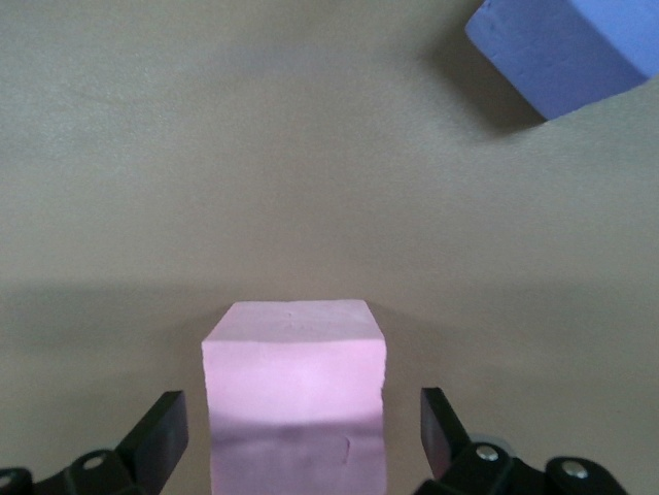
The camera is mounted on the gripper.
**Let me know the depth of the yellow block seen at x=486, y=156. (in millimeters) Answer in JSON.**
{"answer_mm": null}

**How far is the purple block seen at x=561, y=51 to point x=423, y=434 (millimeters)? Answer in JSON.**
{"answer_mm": 148}

